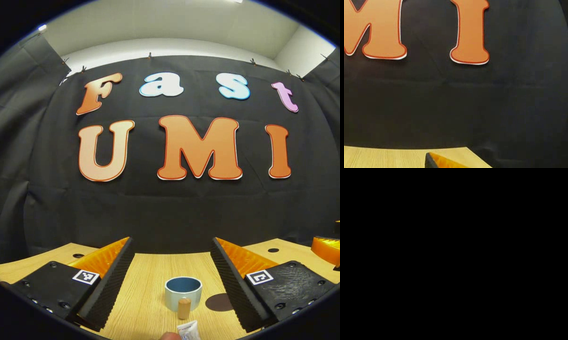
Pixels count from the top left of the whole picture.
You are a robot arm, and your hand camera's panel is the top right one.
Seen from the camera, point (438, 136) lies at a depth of 64 cm.
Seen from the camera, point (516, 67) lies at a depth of 69 cm.
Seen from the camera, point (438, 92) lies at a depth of 61 cm.
